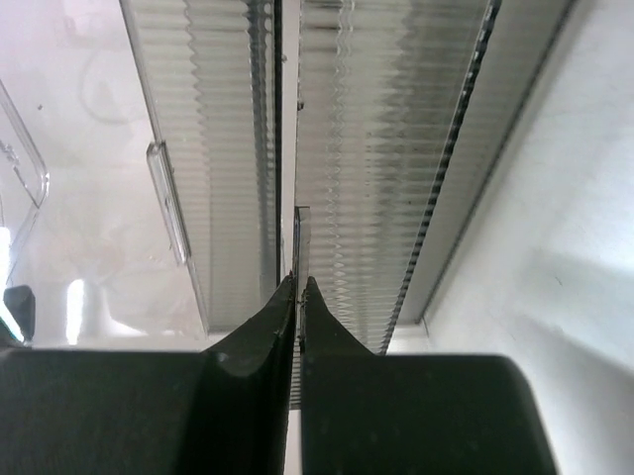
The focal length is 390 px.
What's the length of the vector from the point at (494, 201) to the point at (552, 205) (inches)? Just the number. 1.6
what's the real distance the point at (501, 140) to the point at (574, 204)
Report lengths in inches. Just the number. 2.0
Is the camera closer to the point at (571, 390) than to the point at (494, 201)? (Y/N) Y
